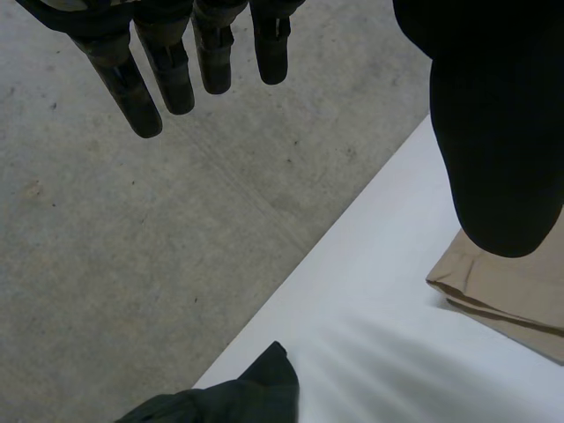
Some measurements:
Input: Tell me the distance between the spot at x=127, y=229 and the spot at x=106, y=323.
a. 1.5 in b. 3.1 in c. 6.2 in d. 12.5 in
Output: c
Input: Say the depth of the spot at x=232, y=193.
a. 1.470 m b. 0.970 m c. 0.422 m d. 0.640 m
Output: d
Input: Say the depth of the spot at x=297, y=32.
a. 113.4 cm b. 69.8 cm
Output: b
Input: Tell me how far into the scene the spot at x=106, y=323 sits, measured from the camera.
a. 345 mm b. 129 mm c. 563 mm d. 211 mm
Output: c
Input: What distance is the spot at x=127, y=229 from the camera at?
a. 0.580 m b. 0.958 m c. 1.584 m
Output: a
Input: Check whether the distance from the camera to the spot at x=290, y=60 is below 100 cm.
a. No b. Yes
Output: b
